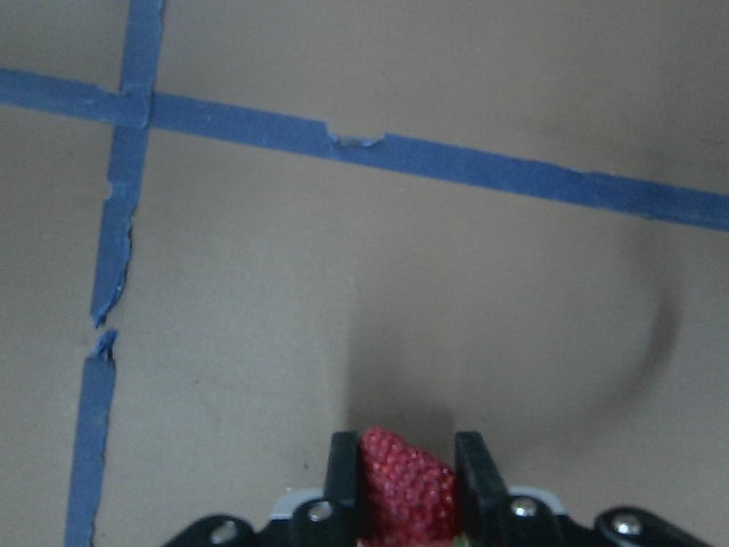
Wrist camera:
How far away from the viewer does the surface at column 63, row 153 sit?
~5.9 inches
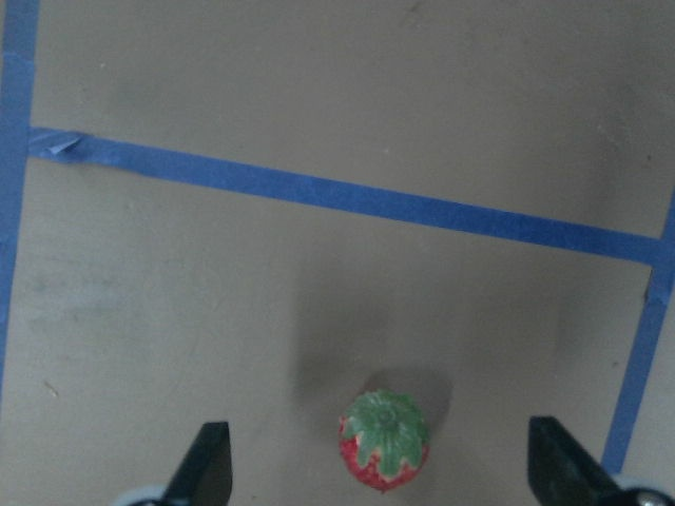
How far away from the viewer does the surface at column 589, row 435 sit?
~7.6 inches
